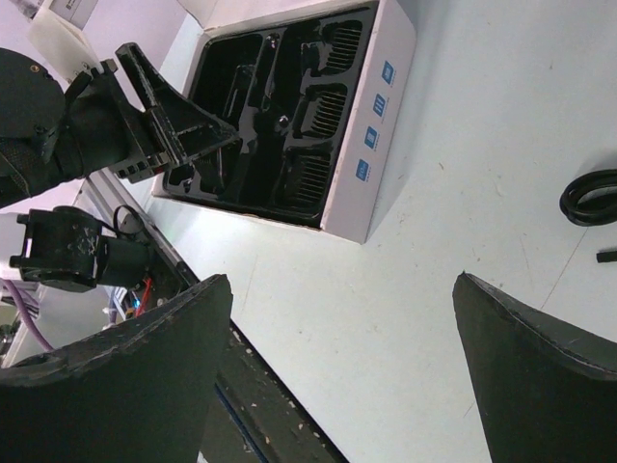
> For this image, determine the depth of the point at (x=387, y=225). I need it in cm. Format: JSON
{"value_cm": 35.7}
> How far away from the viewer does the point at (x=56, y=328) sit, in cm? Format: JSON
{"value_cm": 72.8}
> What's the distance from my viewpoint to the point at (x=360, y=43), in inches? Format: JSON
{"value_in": 13.7}
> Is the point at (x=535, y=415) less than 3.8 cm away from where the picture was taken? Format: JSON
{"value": false}
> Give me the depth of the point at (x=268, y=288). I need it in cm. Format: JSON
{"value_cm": 43.3}
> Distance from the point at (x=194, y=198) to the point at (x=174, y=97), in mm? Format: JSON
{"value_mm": 121}
